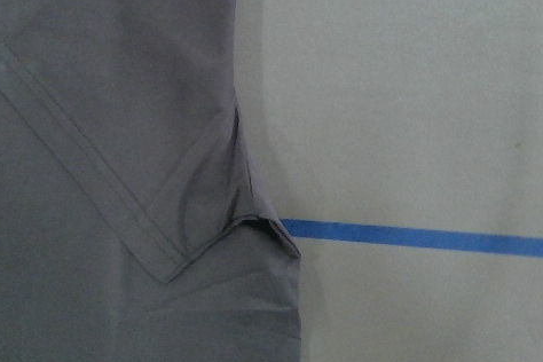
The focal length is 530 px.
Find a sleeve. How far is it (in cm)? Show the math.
Pixel: (117, 72)
Endpoints: (0, 91), (231, 51)
Size in the image = sqrt((231 - 0)^2 + (91 - 51)^2) = 234 px
Physical size: about 14.6 cm
Distance = focal length * physical size / size in the image = 530 * 14.6 / 234 = 33.1 cm
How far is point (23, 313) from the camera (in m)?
0.317
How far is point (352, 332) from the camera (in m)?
0.286
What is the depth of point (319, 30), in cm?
29.4
